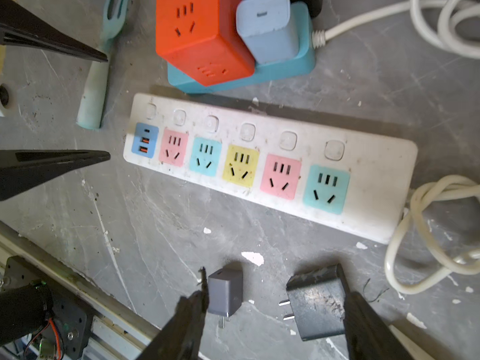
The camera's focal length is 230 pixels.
Query: So, the plug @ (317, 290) or the orange cube socket, which would you say is closer to the gripper's fingertips?
Result: the plug
Query: Determine whether the white power strip must be displaced right or left in the image frame to align with the gripper.
Result: left
Query: Hey, in this wrist-cam shot, is the white power strip down or up from the orange cube socket?
Result: down
